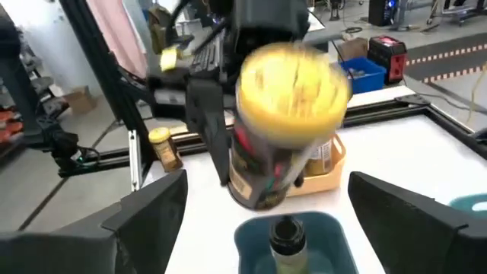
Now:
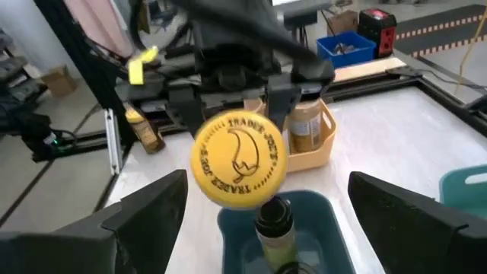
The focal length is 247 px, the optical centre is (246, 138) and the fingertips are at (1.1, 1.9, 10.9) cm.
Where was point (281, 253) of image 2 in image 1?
[293, 271]
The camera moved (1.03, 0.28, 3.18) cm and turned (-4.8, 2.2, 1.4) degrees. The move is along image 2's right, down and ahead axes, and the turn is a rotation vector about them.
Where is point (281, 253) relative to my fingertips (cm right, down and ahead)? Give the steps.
In image 1: (293, 271)
Lens distortion: small
Without the rotation = (293, 271) rotated by (4.8, -2.2, -1.4) degrees = (284, 244)
Shift in y = 244 - 253 = -9 px, too small to triangulate
Depth by eye ~ 29.3 cm
Right of the camera ~ 4.1 cm
Down from the camera ~ 13.8 cm
Offset = (right, down, depth) - fingertips = (4.1, 13.8, 29.3) - (1.1, 1.9, 10.9) = (3.0, 11.9, 18.4) cm
If I closed now, would that point be between the fingertips? no
